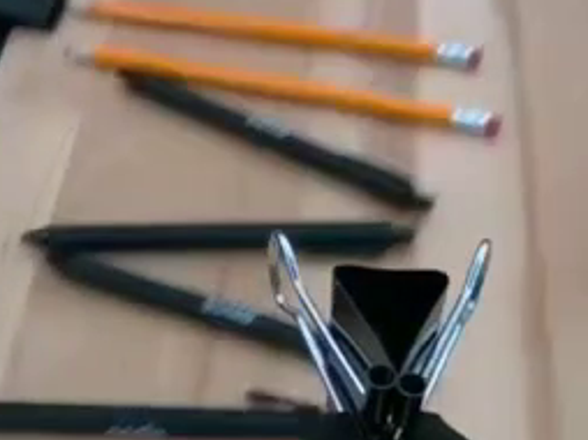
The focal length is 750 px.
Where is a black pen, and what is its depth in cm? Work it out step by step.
Location: (265, 135)
Edge pixels: (122, 75), (432, 204)
Span in the image = √((432 - 122)² + (204 - 75)²) = 336 px
Real span ≈ 14.3 cm
Depth = focal length · real span / span in the image = 750 · 14.3 / 336 = 31.9 cm
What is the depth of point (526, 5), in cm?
35.1
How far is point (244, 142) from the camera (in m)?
0.305
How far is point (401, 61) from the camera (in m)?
0.330
